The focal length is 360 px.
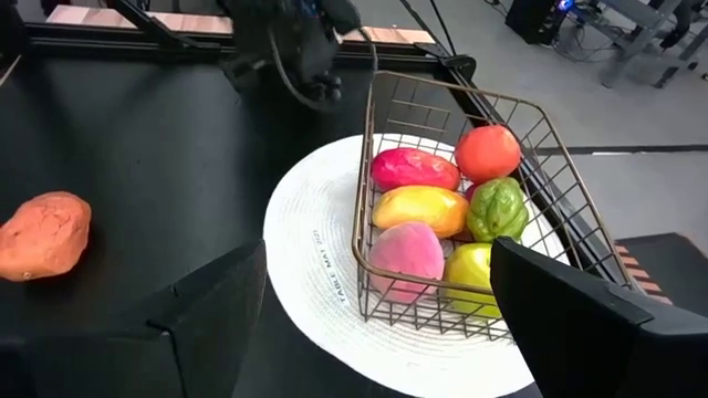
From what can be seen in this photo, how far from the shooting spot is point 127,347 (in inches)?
1.96

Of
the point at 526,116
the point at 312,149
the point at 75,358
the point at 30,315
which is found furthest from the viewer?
the point at 526,116

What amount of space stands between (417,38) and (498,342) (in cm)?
67.8

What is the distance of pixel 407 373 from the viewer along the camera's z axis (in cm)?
32.1

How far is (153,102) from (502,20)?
3.835 m

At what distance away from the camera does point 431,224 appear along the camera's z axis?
1.287ft

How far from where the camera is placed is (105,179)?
41.4 cm

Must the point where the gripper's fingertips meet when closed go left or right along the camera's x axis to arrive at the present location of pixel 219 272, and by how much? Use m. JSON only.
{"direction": "left", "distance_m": 0.041}

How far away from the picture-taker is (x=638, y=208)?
1.872 meters

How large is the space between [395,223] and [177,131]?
0.323 meters

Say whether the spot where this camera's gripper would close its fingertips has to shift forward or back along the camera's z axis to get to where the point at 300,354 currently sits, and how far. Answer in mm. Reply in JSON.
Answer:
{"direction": "forward", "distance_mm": 211}

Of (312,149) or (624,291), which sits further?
(312,149)

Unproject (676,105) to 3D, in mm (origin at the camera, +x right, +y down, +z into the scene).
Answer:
(2528, -716, 2783)

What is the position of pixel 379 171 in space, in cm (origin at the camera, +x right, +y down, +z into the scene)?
(3.4, -3.1, 44.0)

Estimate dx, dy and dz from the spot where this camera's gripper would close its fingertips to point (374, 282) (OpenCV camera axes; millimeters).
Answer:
(11, 65, 247)

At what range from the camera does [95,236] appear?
14.37 inches

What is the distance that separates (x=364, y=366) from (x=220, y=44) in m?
0.568

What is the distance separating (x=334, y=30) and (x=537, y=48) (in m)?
3.359

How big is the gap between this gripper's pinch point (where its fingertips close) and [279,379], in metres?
0.248

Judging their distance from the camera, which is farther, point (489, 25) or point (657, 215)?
point (489, 25)

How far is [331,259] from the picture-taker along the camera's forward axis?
1.275ft

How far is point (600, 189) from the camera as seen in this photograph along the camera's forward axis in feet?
6.328

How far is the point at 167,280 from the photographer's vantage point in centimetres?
34.7

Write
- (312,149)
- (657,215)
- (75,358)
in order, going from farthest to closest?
(657,215) → (312,149) → (75,358)

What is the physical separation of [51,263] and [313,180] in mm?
272

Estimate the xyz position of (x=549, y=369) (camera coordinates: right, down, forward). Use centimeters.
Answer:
(4.4, 3.9, 8.0)

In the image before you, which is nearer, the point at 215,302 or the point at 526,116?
the point at 215,302
